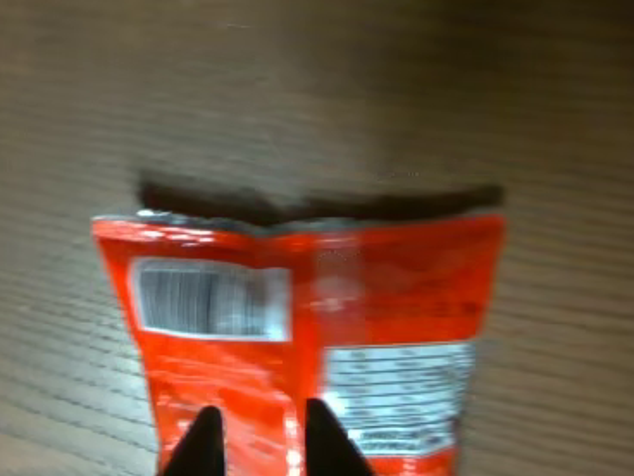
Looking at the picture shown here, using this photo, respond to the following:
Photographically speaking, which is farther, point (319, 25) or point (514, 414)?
point (514, 414)

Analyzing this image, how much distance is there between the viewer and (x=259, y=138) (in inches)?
6.46

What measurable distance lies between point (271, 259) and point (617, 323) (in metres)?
0.10

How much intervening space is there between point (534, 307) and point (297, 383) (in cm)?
7.3

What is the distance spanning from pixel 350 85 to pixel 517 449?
123 mm

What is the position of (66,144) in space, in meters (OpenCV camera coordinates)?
(-0.078, -0.029, 0.166)

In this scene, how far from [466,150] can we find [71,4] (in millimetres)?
122

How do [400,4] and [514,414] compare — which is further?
[514,414]

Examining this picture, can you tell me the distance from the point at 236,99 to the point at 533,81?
8.1 centimetres

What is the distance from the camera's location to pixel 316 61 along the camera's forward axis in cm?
15.9

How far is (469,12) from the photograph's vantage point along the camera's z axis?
0.15 m

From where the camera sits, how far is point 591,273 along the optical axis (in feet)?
0.55

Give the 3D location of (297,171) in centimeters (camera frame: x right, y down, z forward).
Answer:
(-0.6, -1.9, 16.6)

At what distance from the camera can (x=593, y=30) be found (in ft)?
0.51

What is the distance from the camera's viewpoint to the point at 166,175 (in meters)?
0.17

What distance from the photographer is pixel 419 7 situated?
0.16 m

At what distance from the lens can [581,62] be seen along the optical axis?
0.516 ft

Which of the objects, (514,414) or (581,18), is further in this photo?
(514,414)

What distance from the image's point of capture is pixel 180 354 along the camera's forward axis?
16.6 cm

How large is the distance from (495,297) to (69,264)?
13.3cm

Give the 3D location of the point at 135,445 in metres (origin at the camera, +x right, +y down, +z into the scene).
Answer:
(-0.064, 0.073, 0.188)
